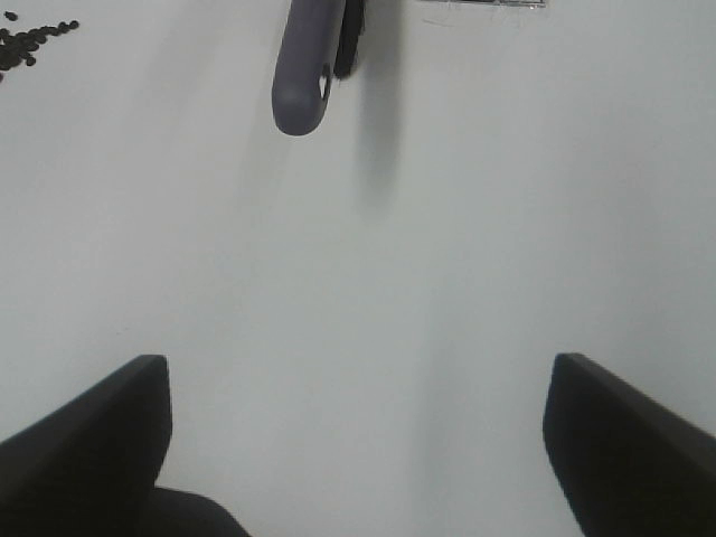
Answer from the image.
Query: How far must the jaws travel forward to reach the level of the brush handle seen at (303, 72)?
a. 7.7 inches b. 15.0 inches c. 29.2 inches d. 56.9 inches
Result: a
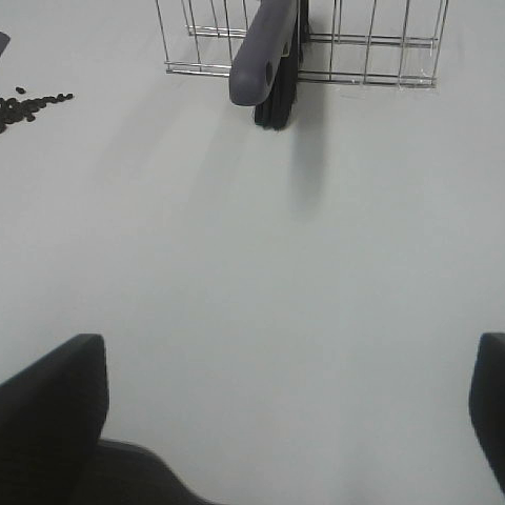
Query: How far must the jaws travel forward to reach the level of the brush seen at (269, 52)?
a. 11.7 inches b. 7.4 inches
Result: a
